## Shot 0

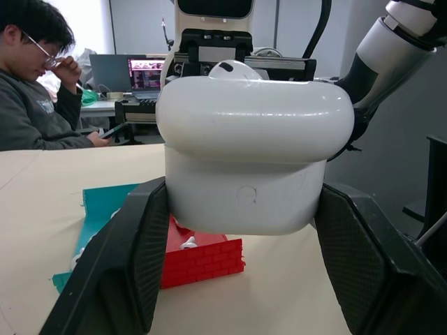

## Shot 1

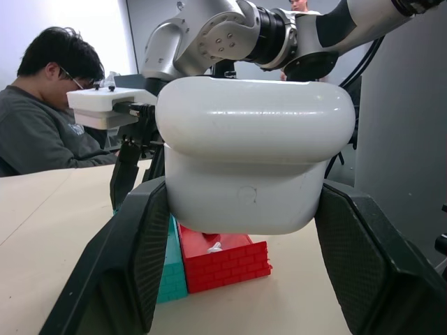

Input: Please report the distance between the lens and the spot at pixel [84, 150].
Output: About 923 mm
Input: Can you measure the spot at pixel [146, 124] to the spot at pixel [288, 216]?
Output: About 187 mm
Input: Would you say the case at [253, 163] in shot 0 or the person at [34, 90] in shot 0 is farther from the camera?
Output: The person
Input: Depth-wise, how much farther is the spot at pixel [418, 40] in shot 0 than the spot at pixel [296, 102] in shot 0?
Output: About 211 mm
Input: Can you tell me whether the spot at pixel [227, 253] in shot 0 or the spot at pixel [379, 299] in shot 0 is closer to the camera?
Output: The spot at pixel [379, 299] in shot 0
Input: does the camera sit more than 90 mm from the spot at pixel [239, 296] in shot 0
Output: Yes
